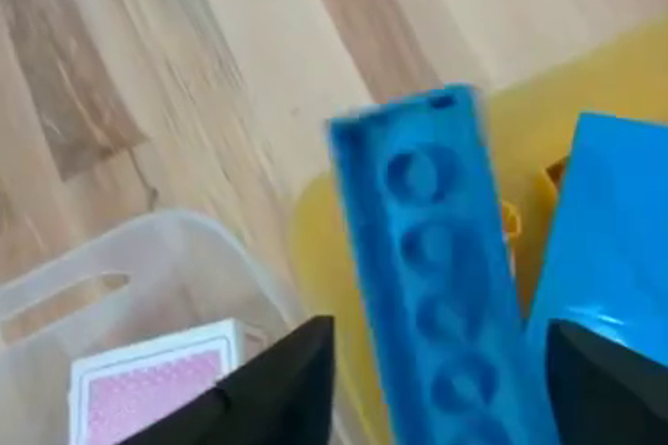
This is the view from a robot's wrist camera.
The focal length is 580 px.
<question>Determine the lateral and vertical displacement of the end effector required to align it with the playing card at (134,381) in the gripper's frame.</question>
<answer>left 3.7 inches, then down 2.2 inches</answer>
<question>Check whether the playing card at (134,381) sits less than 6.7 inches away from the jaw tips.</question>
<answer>yes</answer>
